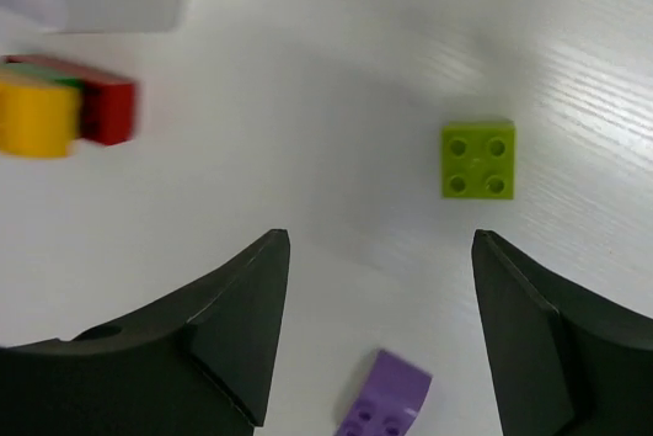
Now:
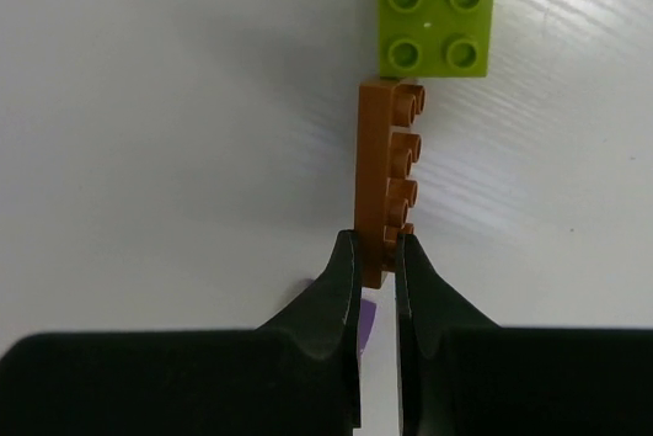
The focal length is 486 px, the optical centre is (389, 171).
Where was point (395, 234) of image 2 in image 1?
moved
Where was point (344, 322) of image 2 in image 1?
on the gripper
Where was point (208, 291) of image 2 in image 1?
[307, 353]
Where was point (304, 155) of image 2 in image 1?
[387, 250]
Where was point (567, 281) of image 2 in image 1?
hidden
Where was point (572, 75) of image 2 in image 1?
[579, 202]
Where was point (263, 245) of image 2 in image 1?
[352, 318]
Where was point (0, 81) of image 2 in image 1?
[201, 190]
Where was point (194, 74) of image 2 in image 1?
[321, 191]
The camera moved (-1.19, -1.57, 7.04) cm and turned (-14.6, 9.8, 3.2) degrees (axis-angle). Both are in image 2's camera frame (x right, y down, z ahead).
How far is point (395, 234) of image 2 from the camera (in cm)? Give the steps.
In image 1: it moved, so can't triangulate
Depth by eye ≈ 14.5 cm
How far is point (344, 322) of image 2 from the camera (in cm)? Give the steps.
In image 1: it moves with the camera, so can't triangulate
Depth by eye ≈ 8.2 cm
